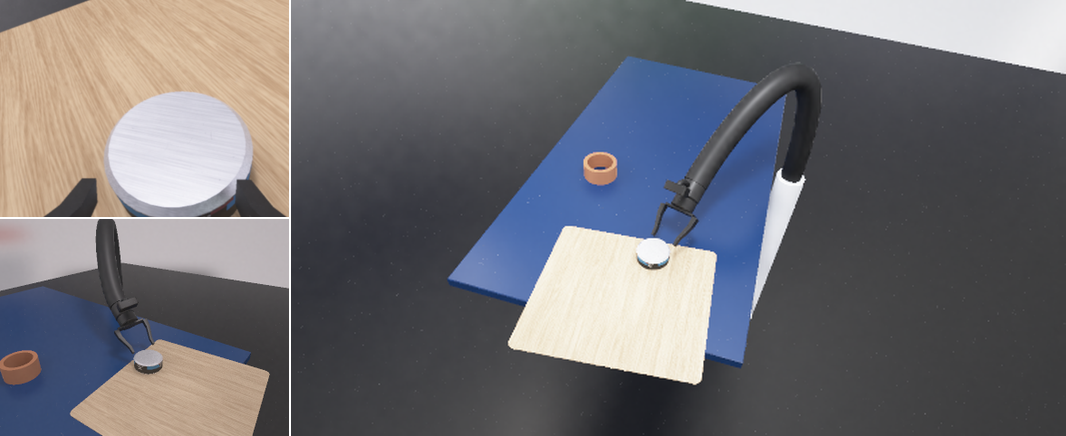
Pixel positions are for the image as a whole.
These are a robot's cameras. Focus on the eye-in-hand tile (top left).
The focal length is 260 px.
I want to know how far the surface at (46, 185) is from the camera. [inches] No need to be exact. 7 inches
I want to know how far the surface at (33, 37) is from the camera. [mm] 343 millimetres
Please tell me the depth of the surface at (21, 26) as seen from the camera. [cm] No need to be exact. 37 centimetres
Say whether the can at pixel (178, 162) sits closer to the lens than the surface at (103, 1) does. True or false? true
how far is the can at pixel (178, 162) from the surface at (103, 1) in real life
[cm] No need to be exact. 31 centimetres
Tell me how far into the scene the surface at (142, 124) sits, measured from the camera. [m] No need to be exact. 0.16 metres
